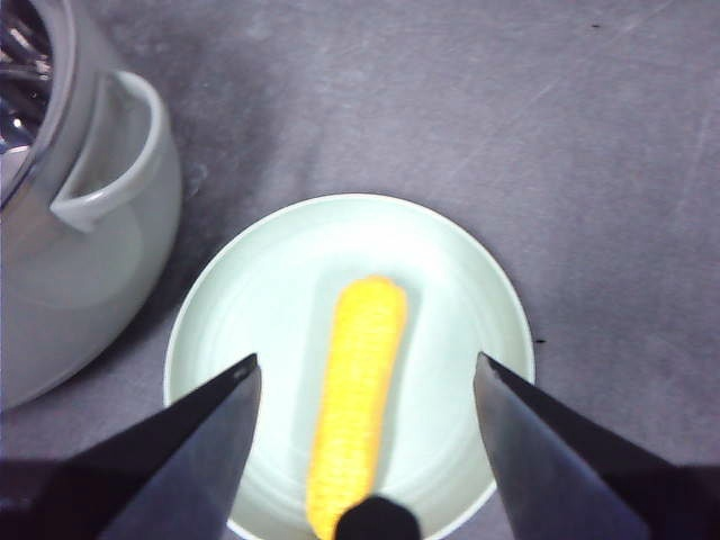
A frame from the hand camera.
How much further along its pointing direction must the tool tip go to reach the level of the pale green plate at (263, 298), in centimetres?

17.0 cm or so.

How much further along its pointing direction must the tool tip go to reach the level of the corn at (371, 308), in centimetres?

13.1 cm or so.

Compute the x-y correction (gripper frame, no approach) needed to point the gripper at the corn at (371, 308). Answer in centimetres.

The sideways and vertical offset from the gripper's axis to the corn at (371, 308) is 0.2 cm to the right and 4.6 cm down.

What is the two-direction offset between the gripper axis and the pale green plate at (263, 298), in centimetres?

It's 6.5 cm to the left and 5.8 cm down.

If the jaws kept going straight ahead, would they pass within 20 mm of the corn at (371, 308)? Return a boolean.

False

